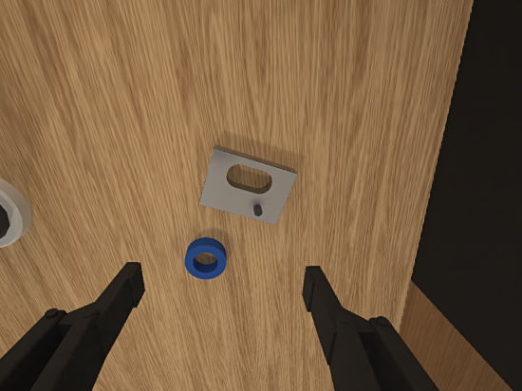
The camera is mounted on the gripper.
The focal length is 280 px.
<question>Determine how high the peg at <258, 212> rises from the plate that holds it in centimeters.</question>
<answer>1.2cm</answer>
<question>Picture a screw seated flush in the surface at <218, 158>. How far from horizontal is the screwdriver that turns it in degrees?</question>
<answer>90°</answer>
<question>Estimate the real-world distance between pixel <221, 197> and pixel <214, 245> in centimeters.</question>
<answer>6.7cm</answer>
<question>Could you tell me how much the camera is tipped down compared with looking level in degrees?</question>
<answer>67°</answer>
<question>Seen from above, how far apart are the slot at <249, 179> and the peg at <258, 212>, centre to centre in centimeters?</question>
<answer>3.6cm</answer>
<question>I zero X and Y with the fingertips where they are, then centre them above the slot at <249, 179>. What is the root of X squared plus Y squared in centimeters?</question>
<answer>2.7cm</answer>
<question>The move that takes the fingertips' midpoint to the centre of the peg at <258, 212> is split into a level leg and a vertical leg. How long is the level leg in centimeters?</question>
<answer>4.9cm</answer>
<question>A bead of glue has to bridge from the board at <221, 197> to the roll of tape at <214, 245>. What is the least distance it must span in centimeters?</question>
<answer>5.0cm</answer>
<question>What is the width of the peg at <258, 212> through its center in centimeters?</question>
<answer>1.0cm</answer>
